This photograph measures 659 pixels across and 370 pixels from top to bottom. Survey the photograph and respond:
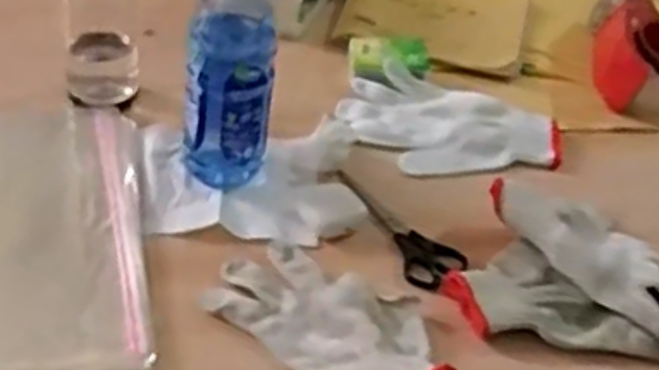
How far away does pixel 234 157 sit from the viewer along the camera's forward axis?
2.615ft

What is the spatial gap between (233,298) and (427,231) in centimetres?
19.3

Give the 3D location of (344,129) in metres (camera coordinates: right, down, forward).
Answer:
(0.012, -0.047, 0.881)

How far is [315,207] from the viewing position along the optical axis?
0.81 meters

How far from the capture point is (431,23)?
104.6 cm

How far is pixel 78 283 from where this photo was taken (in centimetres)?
73.8

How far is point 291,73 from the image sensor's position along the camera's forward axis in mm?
1006

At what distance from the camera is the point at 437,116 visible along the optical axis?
92.4cm

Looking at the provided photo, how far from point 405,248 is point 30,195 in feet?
0.99

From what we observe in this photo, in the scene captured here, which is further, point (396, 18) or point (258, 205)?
point (396, 18)

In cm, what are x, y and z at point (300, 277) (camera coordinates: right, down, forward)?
(-2.2, 6.9, 73.8)

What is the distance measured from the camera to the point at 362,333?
0.70 m

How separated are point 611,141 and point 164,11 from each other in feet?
1.47

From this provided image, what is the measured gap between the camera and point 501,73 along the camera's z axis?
1001 millimetres

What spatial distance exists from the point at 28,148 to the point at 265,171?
7.78 inches

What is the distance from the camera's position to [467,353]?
0.71 m

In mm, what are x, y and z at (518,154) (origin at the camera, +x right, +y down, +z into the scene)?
(163, -26, 899)

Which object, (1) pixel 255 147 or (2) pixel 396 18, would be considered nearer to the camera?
(1) pixel 255 147

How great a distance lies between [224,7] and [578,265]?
0.33 m

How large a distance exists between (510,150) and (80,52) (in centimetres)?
38.9
